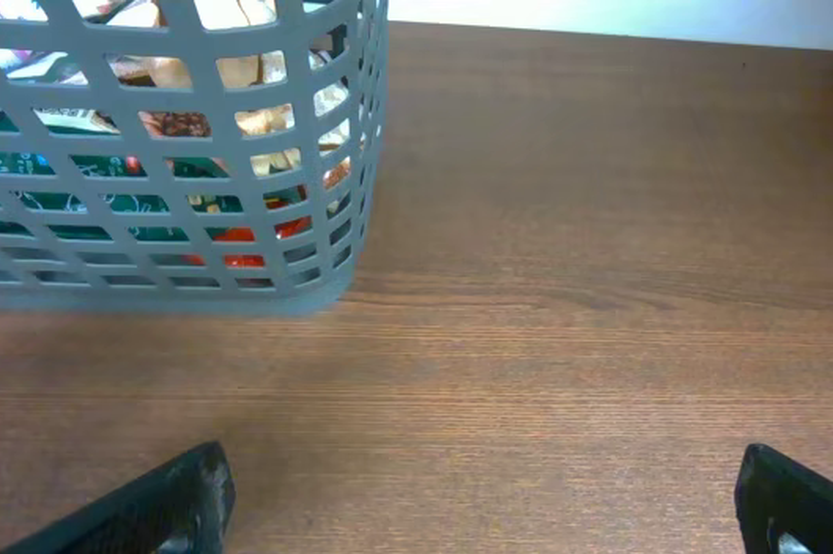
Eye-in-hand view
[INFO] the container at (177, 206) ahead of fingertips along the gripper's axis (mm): 165
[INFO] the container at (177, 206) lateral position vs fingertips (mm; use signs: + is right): -150
